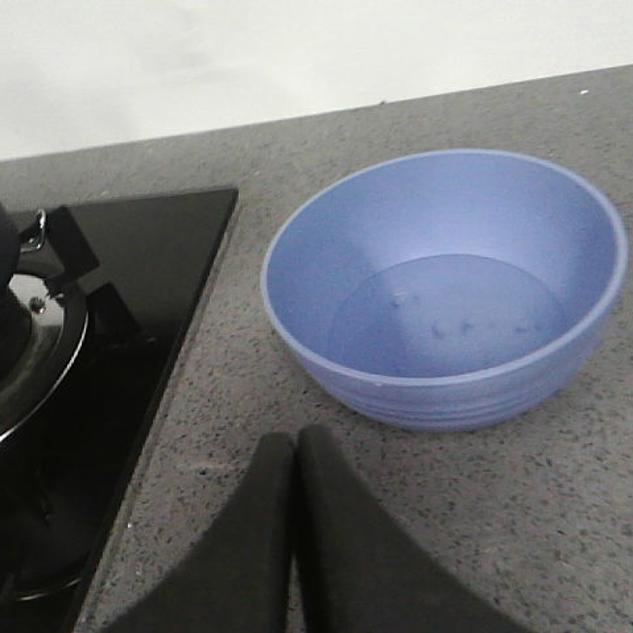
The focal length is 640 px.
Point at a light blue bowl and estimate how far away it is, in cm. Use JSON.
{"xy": [441, 289], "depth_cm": 33.4}
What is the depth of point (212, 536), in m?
0.079
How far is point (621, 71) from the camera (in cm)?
47.1
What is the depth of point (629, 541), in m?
0.239
